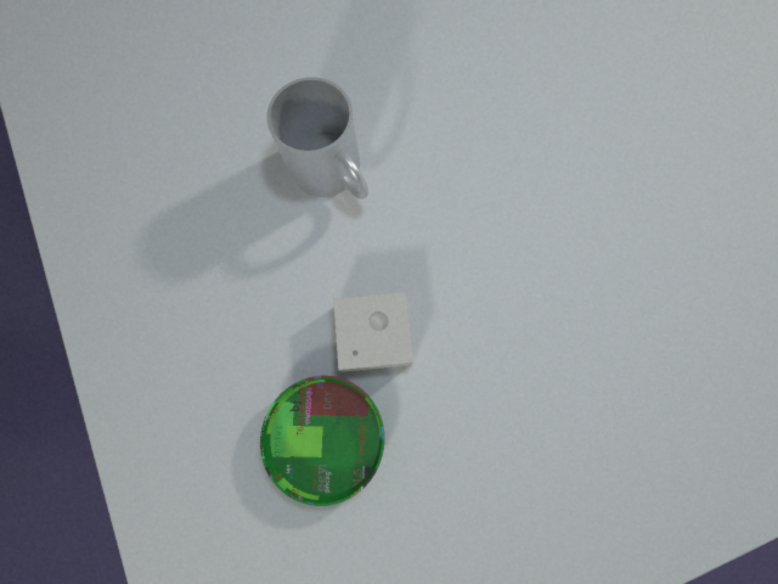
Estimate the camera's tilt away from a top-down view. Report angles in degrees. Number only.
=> 13
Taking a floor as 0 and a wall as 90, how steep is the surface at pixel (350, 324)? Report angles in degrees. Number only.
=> 0
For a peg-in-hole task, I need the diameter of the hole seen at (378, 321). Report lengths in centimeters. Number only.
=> 2
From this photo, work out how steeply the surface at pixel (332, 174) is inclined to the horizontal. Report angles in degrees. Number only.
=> 90
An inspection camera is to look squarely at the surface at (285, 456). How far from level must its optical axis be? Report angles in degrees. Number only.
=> 90
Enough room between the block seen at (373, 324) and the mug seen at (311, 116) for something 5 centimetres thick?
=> Yes
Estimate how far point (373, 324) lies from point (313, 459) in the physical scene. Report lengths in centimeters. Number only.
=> 14
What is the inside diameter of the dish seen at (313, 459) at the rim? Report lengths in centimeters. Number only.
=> 11
